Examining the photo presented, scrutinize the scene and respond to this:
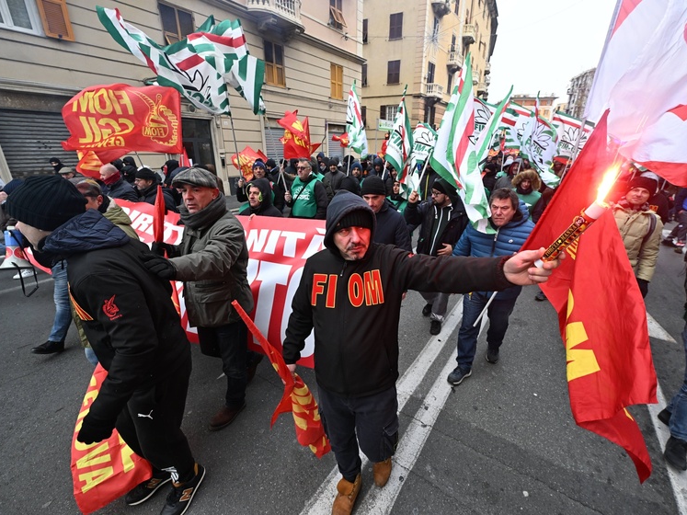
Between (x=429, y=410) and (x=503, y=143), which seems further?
(x=503, y=143)

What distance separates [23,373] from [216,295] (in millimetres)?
2756

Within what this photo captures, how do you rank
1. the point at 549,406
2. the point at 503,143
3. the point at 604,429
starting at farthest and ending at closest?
the point at 503,143 > the point at 549,406 > the point at 604,429

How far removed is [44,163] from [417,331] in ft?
40.9

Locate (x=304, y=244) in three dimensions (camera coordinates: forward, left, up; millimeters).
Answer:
(3275, 393, 139)

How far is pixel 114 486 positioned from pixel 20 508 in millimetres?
643

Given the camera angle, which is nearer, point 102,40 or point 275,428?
point 275,428

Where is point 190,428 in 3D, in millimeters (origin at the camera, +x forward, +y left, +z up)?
(2785, 1321, -1489)

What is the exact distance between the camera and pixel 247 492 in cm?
220

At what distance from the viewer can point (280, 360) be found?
201cm

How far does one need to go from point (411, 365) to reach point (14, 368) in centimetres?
436

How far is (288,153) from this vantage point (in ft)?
21.4

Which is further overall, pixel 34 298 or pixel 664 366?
pixel 34 298

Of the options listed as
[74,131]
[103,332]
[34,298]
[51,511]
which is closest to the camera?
[103,332]

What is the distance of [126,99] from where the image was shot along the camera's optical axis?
3591mm

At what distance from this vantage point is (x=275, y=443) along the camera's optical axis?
2.58 metres

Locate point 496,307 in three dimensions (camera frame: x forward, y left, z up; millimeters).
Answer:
(3222, -1629, -533)

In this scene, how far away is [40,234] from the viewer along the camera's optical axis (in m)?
1.74

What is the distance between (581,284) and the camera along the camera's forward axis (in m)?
1.43

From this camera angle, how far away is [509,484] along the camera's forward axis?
216 centimetres

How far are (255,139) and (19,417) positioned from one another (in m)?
14.9

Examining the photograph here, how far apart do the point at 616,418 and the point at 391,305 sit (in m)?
1.10

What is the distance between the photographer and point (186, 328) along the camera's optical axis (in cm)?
341
